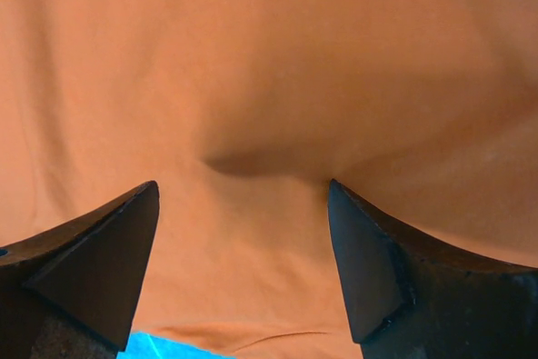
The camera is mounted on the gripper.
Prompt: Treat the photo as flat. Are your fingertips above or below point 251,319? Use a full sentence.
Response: In the photo, the fingertips are above point 251,319.

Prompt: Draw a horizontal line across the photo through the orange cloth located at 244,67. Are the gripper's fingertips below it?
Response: Yes.

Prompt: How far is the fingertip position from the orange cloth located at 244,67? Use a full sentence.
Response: The orange cloth located at 244,67 is located 50 millimetres from the end effector's fingertips.

